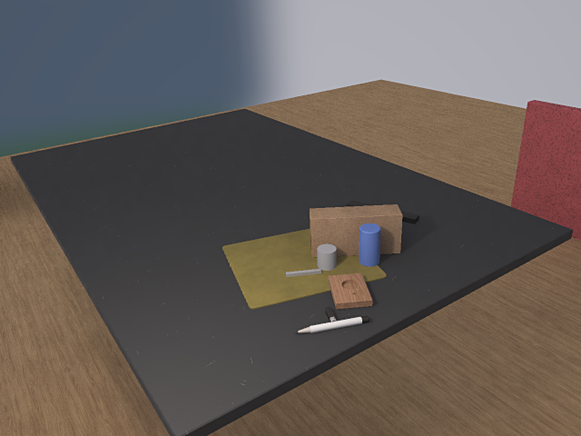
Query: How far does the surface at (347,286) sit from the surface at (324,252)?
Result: approximately 0.096 metres
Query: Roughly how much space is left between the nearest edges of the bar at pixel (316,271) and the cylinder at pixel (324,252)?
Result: approximately 0.007 metres
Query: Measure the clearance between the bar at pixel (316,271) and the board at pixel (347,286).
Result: approximately 0.035 metres
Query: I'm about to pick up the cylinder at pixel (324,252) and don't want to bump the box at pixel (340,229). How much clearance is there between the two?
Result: approximately 0.016 metres
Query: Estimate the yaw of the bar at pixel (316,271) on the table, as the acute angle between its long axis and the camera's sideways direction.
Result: approximately 7 degrees
